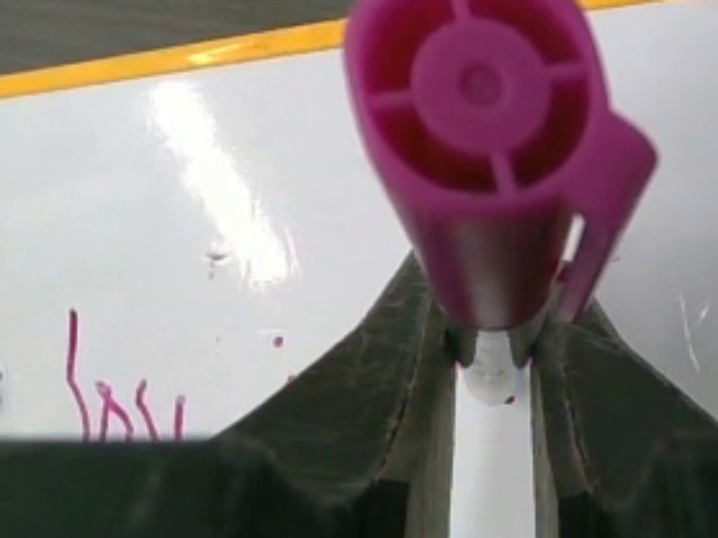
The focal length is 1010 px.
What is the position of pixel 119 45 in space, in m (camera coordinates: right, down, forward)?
(-0.130, -0.124, 0.566)

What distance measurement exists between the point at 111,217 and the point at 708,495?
0.764 ft

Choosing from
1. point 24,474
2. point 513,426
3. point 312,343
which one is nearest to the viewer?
point 24,474

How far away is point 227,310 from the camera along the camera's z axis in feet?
0.793

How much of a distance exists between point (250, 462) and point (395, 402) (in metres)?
0.049

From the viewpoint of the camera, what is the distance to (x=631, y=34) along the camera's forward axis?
168mm

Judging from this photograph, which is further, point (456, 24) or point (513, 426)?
point (513, 426)

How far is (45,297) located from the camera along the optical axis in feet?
0.913

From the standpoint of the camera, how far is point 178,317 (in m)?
0.252

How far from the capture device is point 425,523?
0.082 metres

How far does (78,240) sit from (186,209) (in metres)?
0.039

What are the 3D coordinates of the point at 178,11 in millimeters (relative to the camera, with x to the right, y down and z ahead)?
(-95, -139, 548)

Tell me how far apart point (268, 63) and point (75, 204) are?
2.93 inches

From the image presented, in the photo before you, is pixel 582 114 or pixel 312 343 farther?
pixel 312 343

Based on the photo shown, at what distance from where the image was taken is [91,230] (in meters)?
0.261

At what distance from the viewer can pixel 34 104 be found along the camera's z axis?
0.854 feet

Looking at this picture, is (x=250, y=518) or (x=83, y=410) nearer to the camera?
(x=250, y=518)

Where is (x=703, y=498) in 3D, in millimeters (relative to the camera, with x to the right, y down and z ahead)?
(12, 8, 35)

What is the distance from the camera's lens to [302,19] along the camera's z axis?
49.0cm

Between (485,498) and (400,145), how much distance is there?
0.173 metres

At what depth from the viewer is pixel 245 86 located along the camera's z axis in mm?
220

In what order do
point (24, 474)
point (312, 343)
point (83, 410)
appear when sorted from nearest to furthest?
point (24, 474)
point (312, 343)
point (83, 410)

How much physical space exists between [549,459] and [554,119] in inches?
1.42
